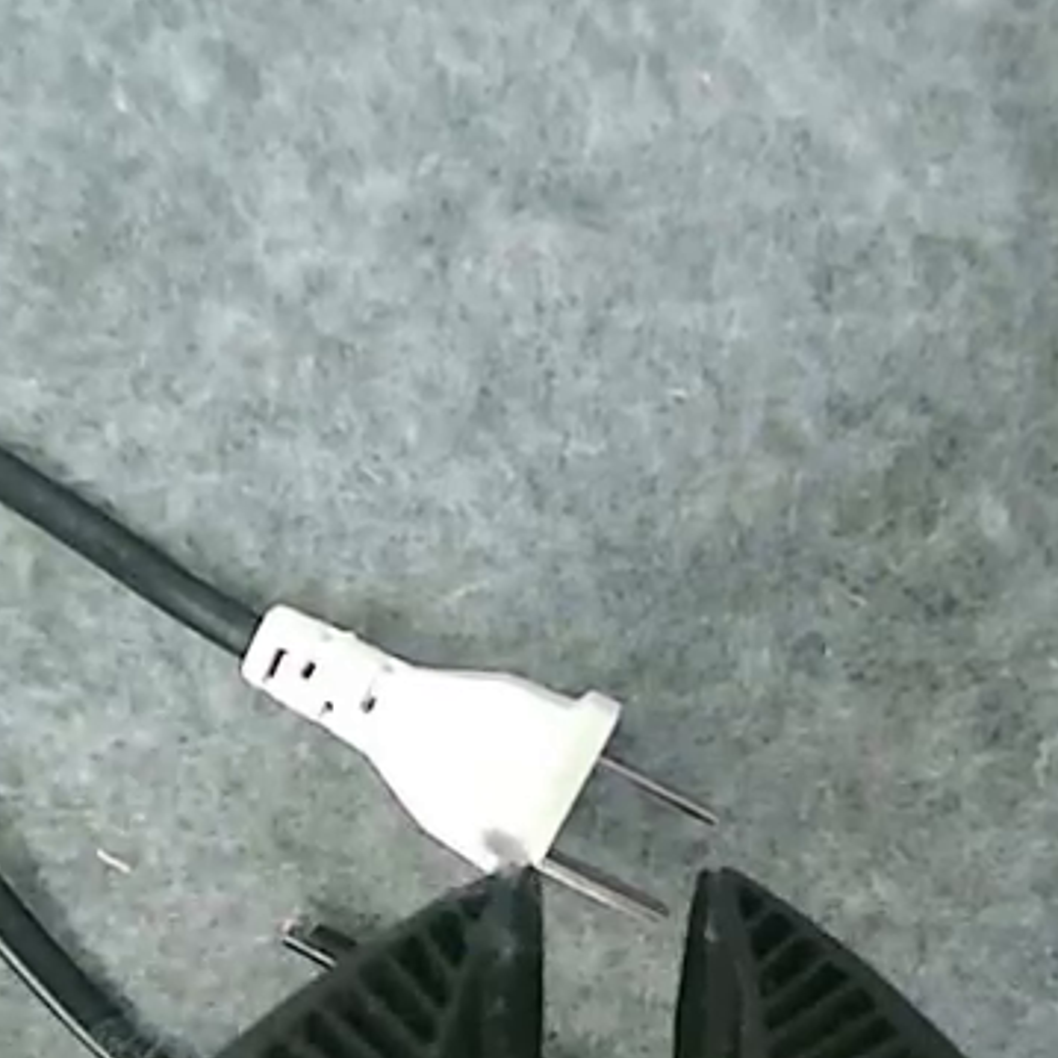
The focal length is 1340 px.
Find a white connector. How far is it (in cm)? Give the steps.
Location: (487, 758)
Endpoints: (446, 843), (495, 676)
Span in pixels = √((495 − 446)² + (843 − 676)²) = 174 px
True span ≈ 1.9 cm
Depth = focal length × true span / span in pixels = 1340 × 1.9 / 174 = 14.6 cm
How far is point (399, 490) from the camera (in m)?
0.15
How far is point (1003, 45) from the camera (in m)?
0.15
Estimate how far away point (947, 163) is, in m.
0.15
